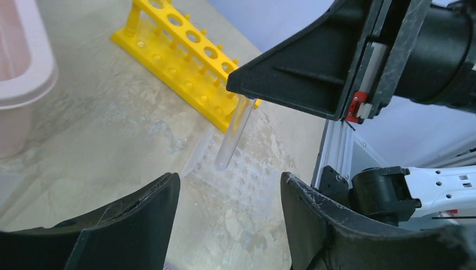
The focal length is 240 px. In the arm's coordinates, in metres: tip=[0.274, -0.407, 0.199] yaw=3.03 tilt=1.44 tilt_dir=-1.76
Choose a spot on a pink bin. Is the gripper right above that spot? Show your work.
Pink bin: pixel (28, 70)
Going straight down, the gripper lands at: (150, 233)
Offset right in the image ≈ -0.124 m
Offset up in the image ≈ 0.054 m
Image right, in the arm's axes = (cos(yaw), sin(yaw)) = (cos(3.03), sin(3.03)) = (-0.994, 0.111)
Image up, in the arm's axes = (-sin(yaw), cos(yaw)) = (-0.111, -0.994)
Move = offset right × image right + offset up × image up = -0.124 × (-0.994, 0.111) + 0.054 × (-0.111, -0.994) = (0.117, -0.067) m
Goal = tip + move = (0.274, -0.407) + (0.117, -0.067) = (0.391, -0.474) m
Distance to move = √(0.117² + (-0.067)²) = 0.135 m
Lined up (within 0.02 m)? 0.135 ≥ 0.02, so no
